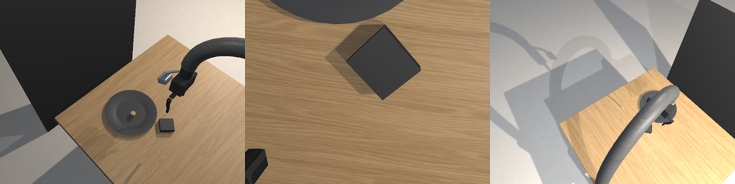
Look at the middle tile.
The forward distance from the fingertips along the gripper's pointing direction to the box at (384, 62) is 16.2 centimetres.
